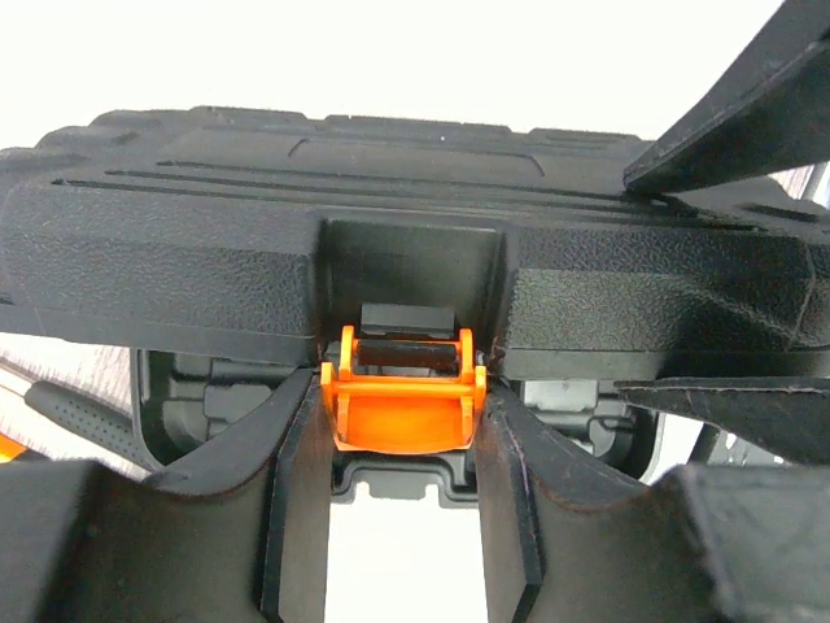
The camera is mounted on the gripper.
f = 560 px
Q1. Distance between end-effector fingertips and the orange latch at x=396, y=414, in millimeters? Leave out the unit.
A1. 24

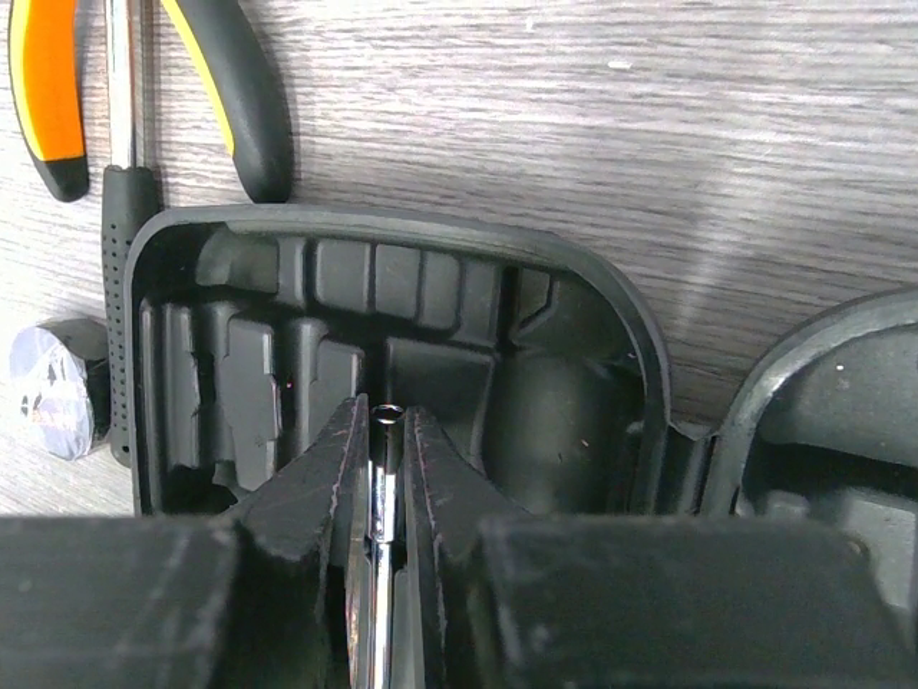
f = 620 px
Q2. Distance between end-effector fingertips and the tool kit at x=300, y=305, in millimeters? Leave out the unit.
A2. 39

